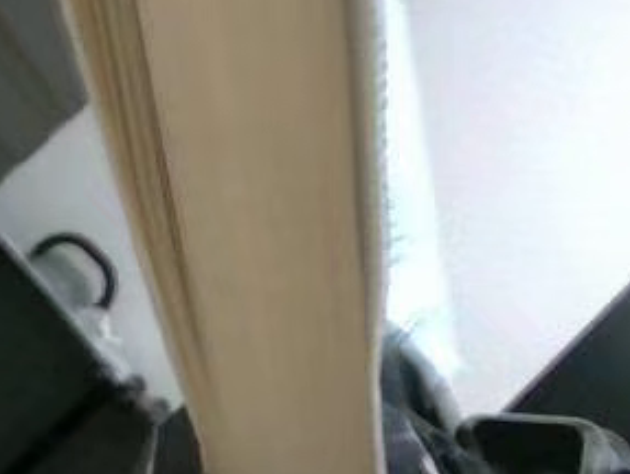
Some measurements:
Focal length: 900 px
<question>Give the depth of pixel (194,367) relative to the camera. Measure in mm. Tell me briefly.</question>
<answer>Looks like 75 mm.</answer>
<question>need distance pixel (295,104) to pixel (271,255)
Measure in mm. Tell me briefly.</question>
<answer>Estimated: 12 mm.</answer>
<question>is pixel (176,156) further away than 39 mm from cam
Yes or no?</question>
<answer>yes</answer>
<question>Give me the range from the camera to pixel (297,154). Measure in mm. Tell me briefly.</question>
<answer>68 mm.</answer>
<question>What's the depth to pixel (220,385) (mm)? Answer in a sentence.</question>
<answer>The camera is 74 mm from pixel (220,385).</answer>
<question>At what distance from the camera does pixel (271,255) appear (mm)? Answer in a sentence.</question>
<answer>Its depth is about 70 mm.</answer>
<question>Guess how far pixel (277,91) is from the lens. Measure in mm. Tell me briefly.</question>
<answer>Depth: 67 mm.</answer>
